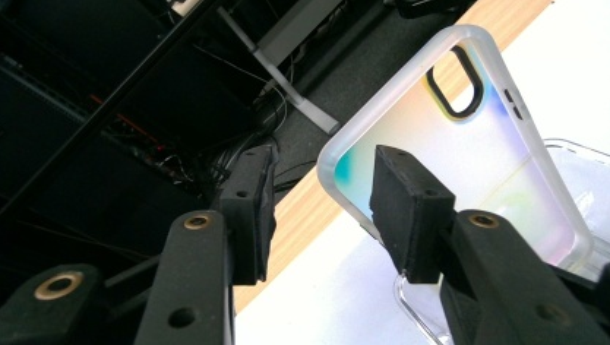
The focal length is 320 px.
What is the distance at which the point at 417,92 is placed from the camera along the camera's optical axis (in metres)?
0.11

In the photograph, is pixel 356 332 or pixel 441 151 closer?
pixel 441 151

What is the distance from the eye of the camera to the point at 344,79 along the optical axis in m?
1.55

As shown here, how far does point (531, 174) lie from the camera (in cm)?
13.9

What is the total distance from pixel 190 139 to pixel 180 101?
0.836 feet

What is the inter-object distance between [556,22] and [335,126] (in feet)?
3.65

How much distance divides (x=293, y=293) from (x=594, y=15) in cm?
31.6

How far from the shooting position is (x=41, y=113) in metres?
1.09

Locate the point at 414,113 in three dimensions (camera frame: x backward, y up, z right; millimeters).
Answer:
(-113, 21, 39)

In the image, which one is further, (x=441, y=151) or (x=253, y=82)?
(x=253, y=82)

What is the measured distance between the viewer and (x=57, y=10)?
1.18 meters

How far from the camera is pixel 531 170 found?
0.14 meters

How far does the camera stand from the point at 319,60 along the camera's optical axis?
180.7cm

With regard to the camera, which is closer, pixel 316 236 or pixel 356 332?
pixel 356 332

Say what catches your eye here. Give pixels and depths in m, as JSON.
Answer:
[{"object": "phone case", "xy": [499, 165], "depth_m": 0.135}]

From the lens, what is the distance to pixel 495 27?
0.32 meters

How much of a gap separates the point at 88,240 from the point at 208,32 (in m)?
1.01

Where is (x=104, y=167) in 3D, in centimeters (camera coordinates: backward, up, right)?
(-111.0, 1.8, -70.7)
